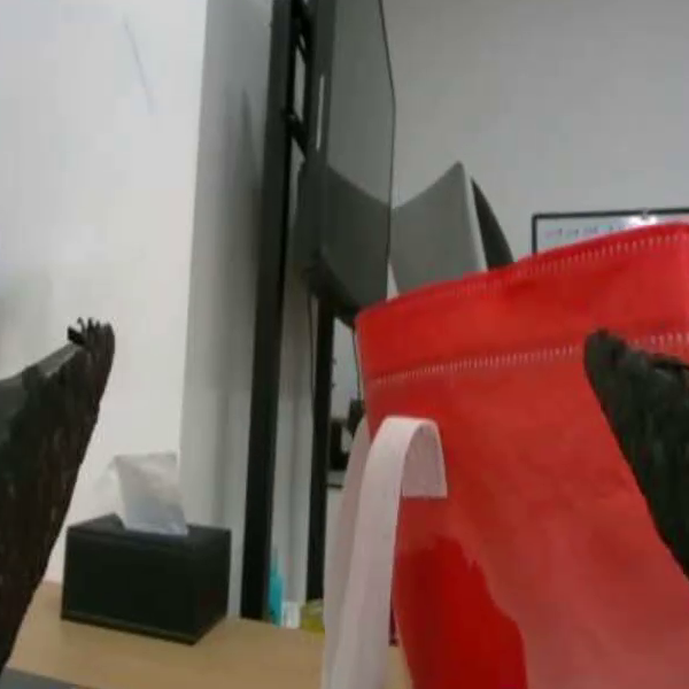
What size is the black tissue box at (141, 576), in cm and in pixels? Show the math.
True size ≈ 22.4 cm
Opposite edges: (64, 567), (227, 588)
Apparent size = √((227 − 64)² + (588 − 567)²) = 164 px
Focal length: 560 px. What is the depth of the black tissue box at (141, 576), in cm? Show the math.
Depth = focal length × true size / apparent size = 560 × 22.4 / 164 = 76.5 cm
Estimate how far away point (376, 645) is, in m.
0.210
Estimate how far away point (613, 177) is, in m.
2.651
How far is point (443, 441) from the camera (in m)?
0.209
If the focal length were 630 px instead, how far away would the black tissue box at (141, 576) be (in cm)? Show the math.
Depth = focal length × true size / apparent size = 630 × 22.4 / 164 = 86.0 cm
